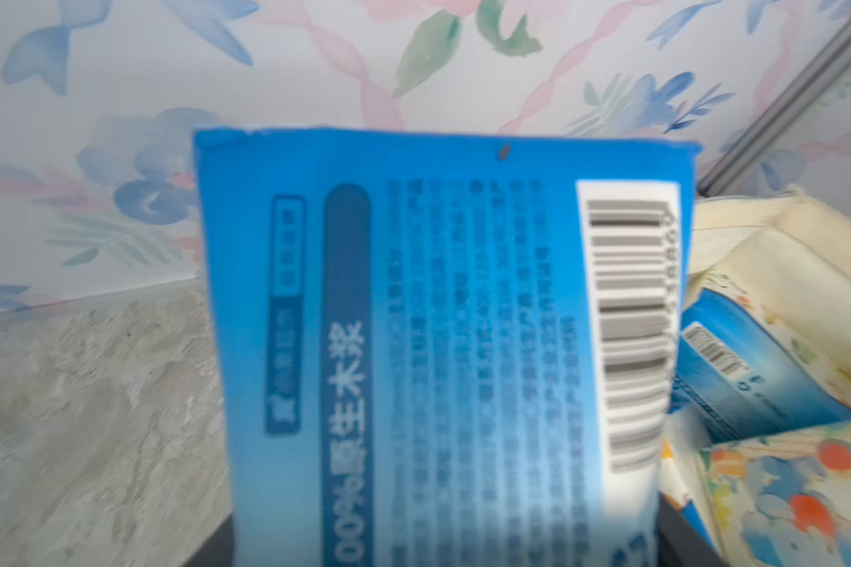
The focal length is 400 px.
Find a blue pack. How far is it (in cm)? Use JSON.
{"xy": [447, 283], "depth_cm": 6.2}
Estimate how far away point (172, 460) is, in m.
0.368
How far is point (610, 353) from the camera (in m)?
0.066
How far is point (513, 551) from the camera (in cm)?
6.0
